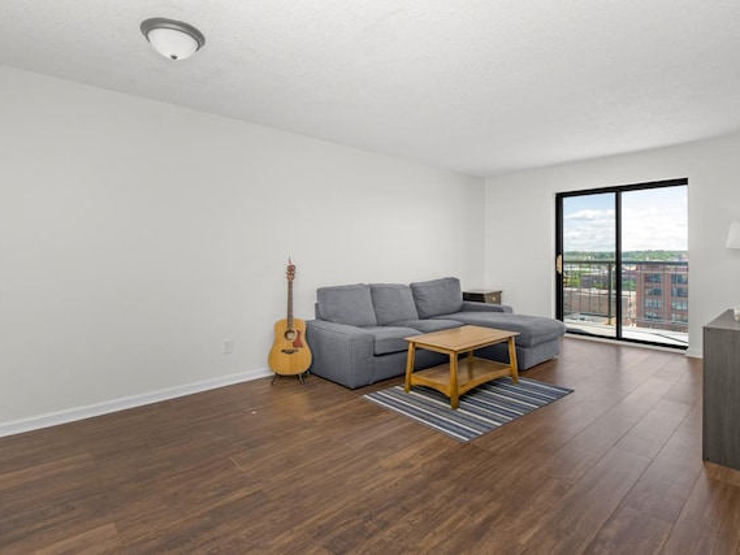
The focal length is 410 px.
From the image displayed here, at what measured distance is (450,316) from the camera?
5.08 m

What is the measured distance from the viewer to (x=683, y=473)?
7.20ft

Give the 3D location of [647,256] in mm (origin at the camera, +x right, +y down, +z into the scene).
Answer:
(3449, -261, 5242)

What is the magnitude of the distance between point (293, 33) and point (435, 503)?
255 cm

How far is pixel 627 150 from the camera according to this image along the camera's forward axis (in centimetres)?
491

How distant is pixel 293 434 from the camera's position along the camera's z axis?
2641 millimetres

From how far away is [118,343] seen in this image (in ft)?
10.0

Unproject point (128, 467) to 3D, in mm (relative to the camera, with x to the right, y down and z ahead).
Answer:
(-1334, 1045, 2216)

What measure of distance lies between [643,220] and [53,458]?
20.5ft

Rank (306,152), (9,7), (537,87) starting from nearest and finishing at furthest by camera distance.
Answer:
(9,7) < (537,87) < (306,152)

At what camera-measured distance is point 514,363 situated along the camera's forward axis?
3.72 meters

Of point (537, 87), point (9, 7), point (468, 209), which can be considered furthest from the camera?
point (468, 209)

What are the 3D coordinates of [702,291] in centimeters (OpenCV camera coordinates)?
(369, 16, 469)

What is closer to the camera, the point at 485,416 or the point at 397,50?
the point at 397,50

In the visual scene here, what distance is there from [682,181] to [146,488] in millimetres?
5879

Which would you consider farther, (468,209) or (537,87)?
(468,209)

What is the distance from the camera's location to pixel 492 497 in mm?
1965

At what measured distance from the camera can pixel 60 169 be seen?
279 cm

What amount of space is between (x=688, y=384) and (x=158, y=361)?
4536 millimetres

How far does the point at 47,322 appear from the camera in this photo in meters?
2.76

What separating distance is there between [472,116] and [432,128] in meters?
0.45

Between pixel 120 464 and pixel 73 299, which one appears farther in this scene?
pixel 73 299

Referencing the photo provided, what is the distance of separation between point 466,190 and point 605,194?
1841 mm
